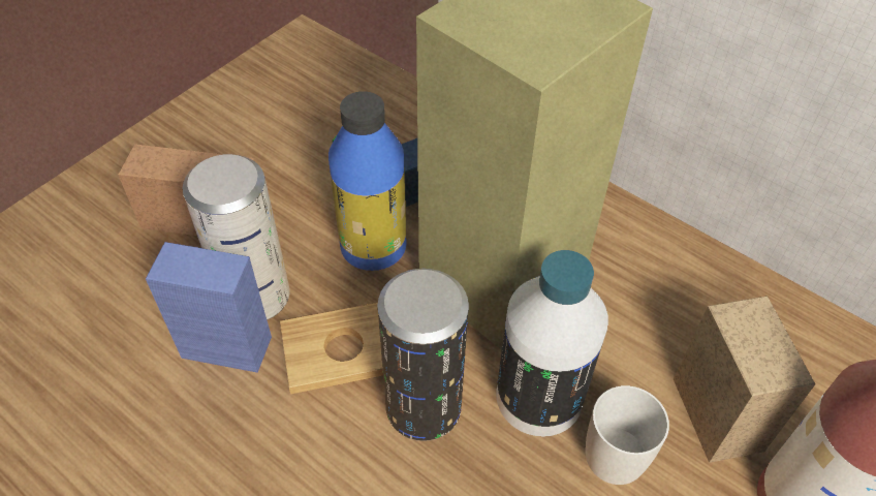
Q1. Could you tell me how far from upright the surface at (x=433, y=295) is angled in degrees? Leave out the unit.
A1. 90

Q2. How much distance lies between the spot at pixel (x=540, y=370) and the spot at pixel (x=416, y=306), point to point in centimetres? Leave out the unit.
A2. 9

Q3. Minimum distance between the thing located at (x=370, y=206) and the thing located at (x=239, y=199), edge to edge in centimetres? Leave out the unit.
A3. 5

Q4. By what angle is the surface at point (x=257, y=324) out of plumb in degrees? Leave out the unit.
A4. 0

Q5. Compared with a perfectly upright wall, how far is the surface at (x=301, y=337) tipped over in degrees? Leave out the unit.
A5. 90

